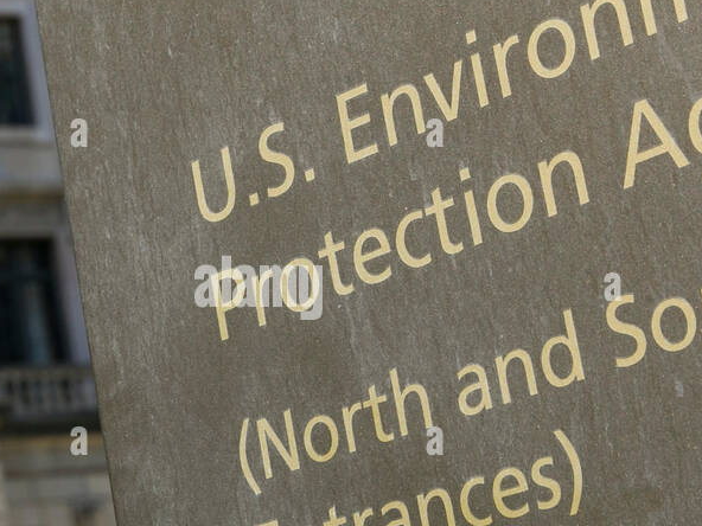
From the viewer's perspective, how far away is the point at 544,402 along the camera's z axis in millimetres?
3769

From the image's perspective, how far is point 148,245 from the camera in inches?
172

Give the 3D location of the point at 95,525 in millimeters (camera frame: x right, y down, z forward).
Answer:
(-3781, 3887, 29680)

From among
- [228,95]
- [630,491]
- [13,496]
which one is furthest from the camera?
[13,496]

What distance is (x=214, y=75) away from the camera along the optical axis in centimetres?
432

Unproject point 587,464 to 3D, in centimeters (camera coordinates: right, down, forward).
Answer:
(43, 37, 370)

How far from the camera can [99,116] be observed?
14.7 feet

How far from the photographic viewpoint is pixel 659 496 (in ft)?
11.8

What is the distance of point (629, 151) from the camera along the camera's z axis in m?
3.73

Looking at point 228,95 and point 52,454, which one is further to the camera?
point 52,454

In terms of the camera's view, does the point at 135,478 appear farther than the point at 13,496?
No

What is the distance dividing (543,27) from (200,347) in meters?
1.02

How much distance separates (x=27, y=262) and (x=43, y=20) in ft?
89.1

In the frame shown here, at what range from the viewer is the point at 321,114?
4166mm

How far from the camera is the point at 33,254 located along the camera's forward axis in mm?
31586

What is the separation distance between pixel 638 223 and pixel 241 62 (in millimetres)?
1018

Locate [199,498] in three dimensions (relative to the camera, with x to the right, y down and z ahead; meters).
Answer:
(-0.32, 0.50, 4.24)

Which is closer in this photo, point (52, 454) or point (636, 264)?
point (636, 264)

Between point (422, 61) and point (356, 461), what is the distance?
81cm

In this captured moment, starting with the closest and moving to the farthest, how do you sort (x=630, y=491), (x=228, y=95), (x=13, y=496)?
(x=630, y=491) → (x=228, y=95) → (x=13, y=496)

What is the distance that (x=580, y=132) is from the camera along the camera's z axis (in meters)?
3.80

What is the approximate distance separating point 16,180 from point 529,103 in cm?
2775

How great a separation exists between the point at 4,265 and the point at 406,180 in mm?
27717
